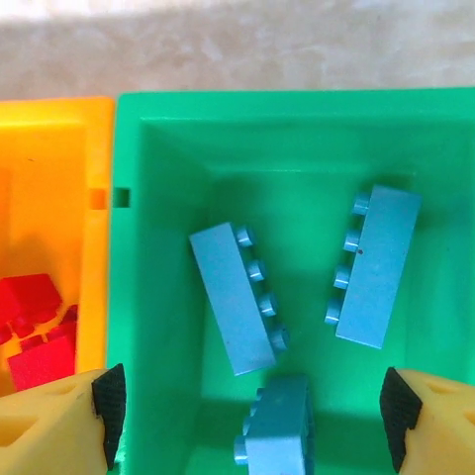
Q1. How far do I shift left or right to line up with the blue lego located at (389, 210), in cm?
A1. right: 5.5 centimetres

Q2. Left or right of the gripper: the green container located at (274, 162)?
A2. right

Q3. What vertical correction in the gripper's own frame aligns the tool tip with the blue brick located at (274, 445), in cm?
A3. down: 4.5 centimetres

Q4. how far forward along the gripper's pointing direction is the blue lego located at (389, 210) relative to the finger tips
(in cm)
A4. 7.5 centimetres

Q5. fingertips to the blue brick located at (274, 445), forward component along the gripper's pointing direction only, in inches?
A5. 0.7 inches

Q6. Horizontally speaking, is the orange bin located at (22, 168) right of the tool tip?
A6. no

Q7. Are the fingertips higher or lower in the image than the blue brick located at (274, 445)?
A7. higher

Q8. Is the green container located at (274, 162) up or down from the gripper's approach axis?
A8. up

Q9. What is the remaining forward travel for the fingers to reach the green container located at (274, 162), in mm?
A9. 104 millimetres

